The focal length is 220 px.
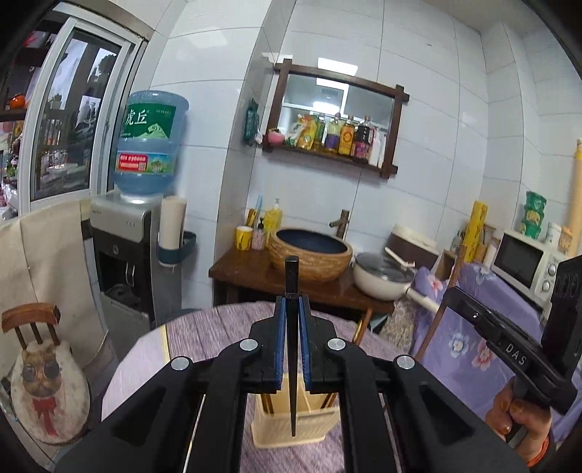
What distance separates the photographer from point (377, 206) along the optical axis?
117.9 centimetres

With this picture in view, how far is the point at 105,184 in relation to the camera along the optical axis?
2.231 ft

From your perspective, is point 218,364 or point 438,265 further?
point 438,265

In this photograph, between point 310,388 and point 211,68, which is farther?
point 211,68

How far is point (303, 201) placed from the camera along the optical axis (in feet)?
3.957

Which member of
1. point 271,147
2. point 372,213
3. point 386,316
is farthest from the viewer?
point 372,213

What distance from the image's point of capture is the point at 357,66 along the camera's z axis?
37.01 inches

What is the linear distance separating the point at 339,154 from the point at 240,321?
893 mm

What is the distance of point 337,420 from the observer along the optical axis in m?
0.258

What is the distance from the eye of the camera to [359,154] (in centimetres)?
99.7

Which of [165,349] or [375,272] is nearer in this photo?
[165,349]

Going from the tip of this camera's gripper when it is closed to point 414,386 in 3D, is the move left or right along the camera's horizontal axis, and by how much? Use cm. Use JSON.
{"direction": "right", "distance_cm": 3.9}

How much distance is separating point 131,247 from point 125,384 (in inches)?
18.83

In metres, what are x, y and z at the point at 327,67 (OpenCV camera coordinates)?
(0.202, -1.002, 0.965)

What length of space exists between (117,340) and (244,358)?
1162 mm

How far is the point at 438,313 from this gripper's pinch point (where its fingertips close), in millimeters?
143

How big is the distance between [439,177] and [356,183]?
542 mm

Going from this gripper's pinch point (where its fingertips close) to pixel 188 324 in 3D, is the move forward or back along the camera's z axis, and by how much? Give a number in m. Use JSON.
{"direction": "forward", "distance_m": 0.392}

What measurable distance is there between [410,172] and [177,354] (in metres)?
1.342

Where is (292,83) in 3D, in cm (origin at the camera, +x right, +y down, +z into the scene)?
(0.4, -90.4, 101.6)

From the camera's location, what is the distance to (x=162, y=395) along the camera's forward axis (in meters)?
0.050

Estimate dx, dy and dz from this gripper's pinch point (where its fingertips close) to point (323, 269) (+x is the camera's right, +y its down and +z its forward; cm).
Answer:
(12.4, 6.2, 73.0)

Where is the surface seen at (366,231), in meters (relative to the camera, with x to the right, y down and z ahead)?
(0.425, -0.070, 1.226)

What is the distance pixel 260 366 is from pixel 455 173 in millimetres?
1509

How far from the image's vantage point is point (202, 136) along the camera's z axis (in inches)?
30.05

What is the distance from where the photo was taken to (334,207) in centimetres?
120.2

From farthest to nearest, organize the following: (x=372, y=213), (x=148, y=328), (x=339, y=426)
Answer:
(x=372, y=213)
(x=148, y=328)
(x=339, y=426)
